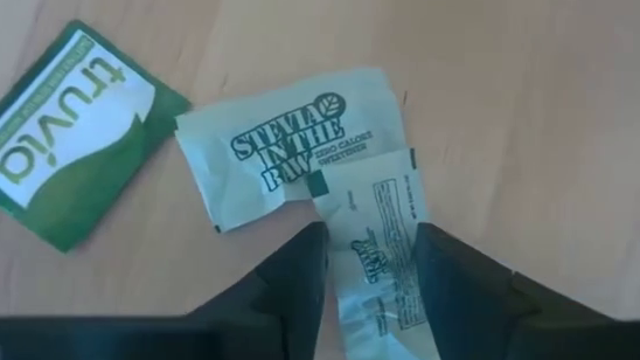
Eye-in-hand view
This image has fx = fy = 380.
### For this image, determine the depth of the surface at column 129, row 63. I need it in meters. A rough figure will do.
0.11 meters

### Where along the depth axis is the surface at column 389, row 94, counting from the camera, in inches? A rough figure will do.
4 inches

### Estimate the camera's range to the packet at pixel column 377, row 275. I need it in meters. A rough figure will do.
0.11 meters

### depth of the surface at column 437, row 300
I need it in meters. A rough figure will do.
0.09 meters

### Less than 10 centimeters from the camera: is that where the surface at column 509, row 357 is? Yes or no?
Yes

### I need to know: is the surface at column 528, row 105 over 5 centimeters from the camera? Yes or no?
Yes

